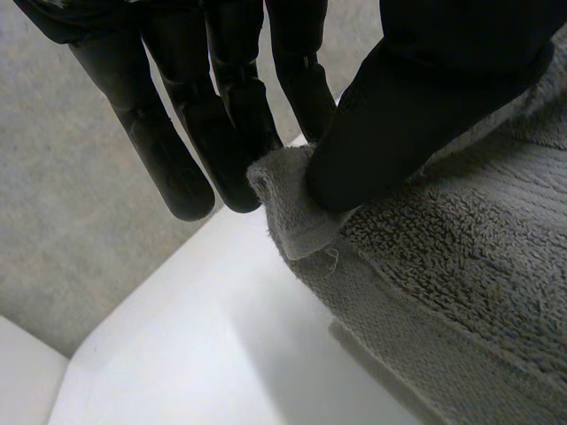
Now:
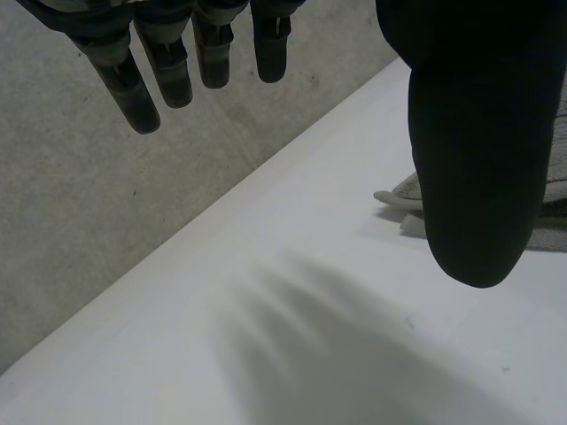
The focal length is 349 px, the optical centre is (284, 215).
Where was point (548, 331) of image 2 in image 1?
out of view
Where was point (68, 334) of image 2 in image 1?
[147, 296]
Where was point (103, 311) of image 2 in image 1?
[182, 269]
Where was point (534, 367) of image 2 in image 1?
out of view
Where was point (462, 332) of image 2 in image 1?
out of view
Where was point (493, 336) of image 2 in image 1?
out of view
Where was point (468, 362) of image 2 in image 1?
out of view
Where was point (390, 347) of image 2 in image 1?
out of view
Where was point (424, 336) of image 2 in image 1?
out of view
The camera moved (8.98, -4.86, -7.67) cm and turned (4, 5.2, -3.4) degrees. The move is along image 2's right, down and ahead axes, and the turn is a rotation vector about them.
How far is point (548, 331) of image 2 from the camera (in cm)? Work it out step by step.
Match in image 1: out of view, so can't triangulate
Depth ≈ 14.3 cm
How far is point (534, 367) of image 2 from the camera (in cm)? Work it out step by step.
Match in image 1: out of view, so can't triangulate
Depth ≈ 13.5 cm
